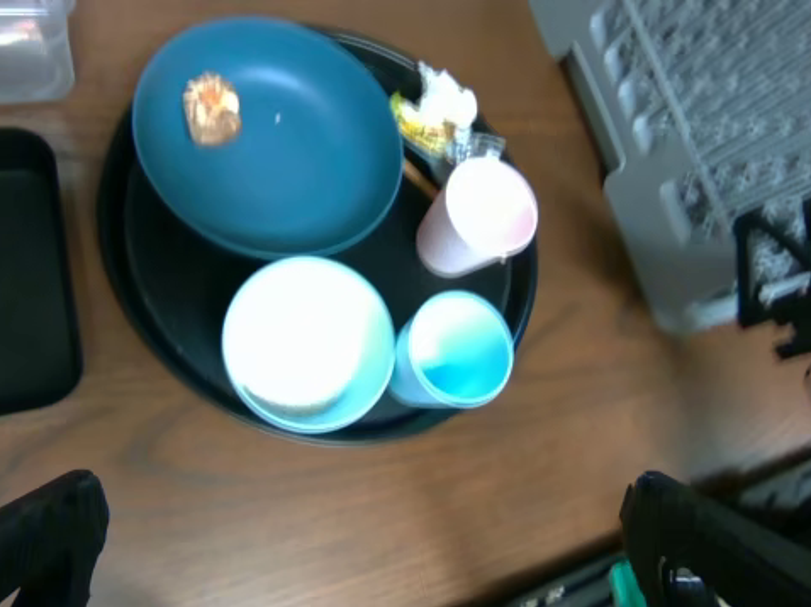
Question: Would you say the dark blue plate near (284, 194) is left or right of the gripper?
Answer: left

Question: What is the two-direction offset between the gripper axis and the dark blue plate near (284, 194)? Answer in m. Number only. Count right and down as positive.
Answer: (-0.069, 0.043)

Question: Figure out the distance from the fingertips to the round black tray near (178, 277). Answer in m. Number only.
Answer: 0.341

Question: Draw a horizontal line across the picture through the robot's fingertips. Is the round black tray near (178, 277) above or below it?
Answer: above

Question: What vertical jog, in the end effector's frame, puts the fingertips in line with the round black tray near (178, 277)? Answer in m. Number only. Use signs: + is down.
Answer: 0.086

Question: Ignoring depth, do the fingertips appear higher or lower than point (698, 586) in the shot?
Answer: higher

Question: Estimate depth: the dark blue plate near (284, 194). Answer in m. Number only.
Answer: 0.446

